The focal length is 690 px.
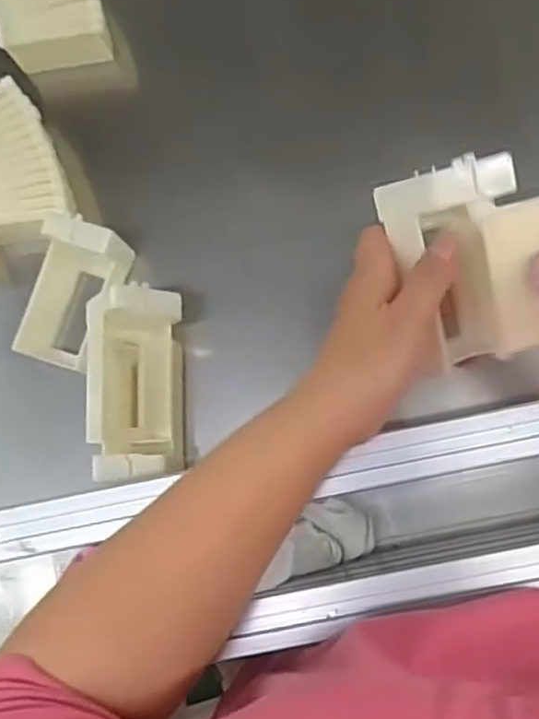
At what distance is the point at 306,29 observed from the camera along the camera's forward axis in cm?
55.1

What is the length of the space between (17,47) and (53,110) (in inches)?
2.28

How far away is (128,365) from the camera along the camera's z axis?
518mm

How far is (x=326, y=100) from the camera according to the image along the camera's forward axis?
0.563 m

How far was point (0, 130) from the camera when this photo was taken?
20.91 inches

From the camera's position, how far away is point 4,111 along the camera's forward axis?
20.89 inches

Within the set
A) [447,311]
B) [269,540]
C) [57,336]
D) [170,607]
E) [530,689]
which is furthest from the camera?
[57,336]

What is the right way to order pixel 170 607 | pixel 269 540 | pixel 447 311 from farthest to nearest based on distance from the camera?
pixel 447 311 > pixel 269 540 > pixel 170 607

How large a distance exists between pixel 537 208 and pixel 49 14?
1.398 feet

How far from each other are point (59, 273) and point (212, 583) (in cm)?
30.7

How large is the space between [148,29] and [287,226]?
0.178 metres

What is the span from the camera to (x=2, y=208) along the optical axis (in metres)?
0.528

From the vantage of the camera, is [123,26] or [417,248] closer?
[417,248]

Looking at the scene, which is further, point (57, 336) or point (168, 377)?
point (57, 336)

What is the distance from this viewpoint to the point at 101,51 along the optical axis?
0.575 meters

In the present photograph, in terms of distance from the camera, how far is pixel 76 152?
606 millimetres

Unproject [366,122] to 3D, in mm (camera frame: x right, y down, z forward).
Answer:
(79, -191, 568)

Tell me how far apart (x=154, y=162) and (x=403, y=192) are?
291mm

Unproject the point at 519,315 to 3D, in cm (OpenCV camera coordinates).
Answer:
(12.1, -2.1, 32.7)

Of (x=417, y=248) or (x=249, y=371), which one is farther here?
(x=249, y=371)

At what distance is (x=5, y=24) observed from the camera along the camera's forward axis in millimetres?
554

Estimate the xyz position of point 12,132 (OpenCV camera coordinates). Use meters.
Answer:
(-0.184, -0.163, 0.529)

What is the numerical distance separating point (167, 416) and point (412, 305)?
22.9 cm
